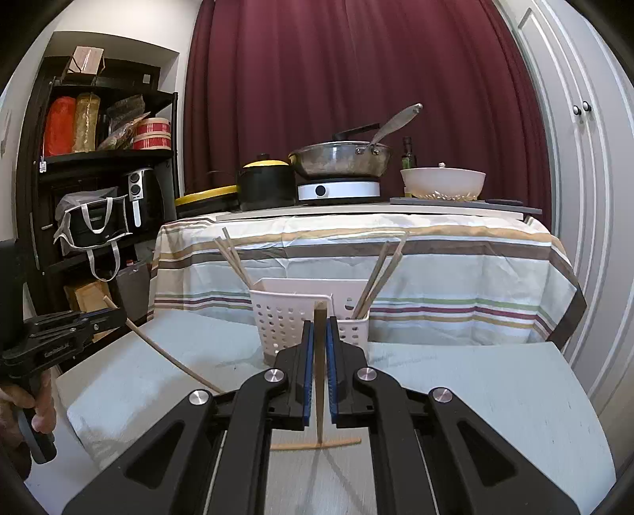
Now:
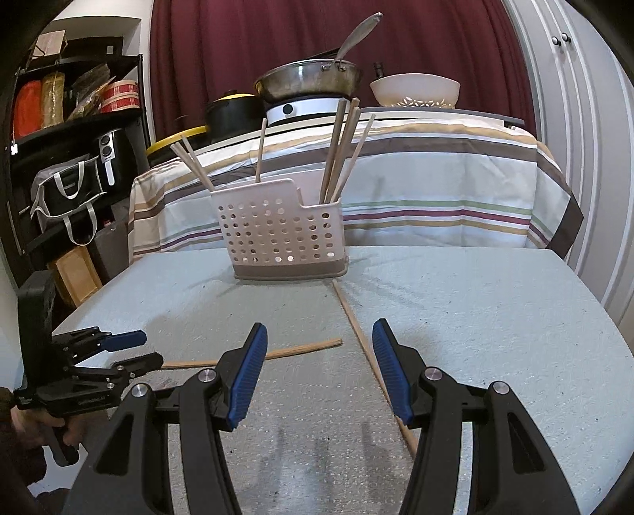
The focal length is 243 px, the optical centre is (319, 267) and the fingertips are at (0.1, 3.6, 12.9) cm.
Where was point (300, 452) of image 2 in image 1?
out of view
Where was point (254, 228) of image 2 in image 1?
[289, 330]
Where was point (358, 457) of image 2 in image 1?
out of view
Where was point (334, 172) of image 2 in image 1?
[370, 296]
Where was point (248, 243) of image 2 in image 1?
[281, 339]
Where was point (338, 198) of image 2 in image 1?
[368, 311]
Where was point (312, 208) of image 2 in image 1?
[345, 322]
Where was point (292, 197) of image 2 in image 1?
[327, 310]
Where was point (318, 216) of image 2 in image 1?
[348, 329]
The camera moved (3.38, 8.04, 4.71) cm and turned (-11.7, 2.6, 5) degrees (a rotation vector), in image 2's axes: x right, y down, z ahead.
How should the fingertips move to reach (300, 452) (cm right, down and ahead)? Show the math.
In image 1: out of view, so can't triangulate
Depth ≈ 13.9 cm
Right of the camera ≈ -1.4 cm
Down from the camera ≈ 13.5 cm
From the fingertips = (right, down, depth) - fingertips = (-1.4, 13.5, 13.9) - (0.1, 3.6, 12.9) = (-1.5, 9.9, 1.0) cm
Would the fingertips close on that exact spot? no
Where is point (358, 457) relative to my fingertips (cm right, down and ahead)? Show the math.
In image 1: out of view, so can't triangulate
Depth ≈ 13.0 cm
Right of the camera ≈ 2.8 cm
Down from the camera ≈ 13.4 cm
From the fingertips = (right, down, depth) - fingertips = (2.8, 13.4, 13.0) - (0.1, 3.6, 12.9) = (2.7, 9.8, 0.1) cm
Would the fingertips close on that exact spot? no
